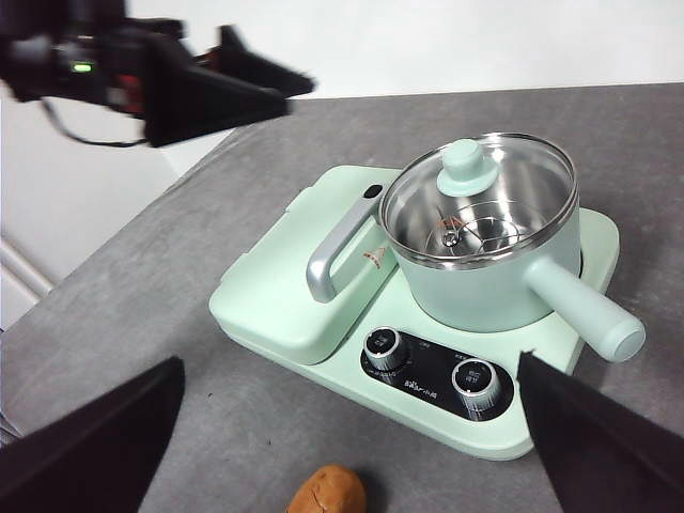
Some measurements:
Operator: Once the picture is rotated 180 degrees, which would have the larger top-origin y pixel value, the knob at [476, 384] or the lid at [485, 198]?
Robot: the lid
Operator: Which half, bottom or top, does the knob occupy after the frame is given a three-quarter turn anticlockwise?
Robot: bottom
Operator: To get closer to the knob, which way should the gripper slide sideways in the camera's view, left or right?
Robot: right
Operator: Picture a shutter sliding up over the image from the bottom. Which gets covered first: the knob or the lid?
Robot: the knob
